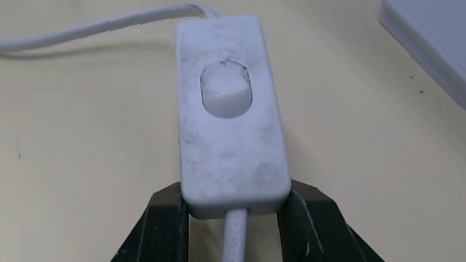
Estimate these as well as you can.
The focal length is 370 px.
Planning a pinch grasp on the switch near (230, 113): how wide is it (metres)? Approximately 0.024 metres.
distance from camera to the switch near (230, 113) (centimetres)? About 8.8 centimetres.
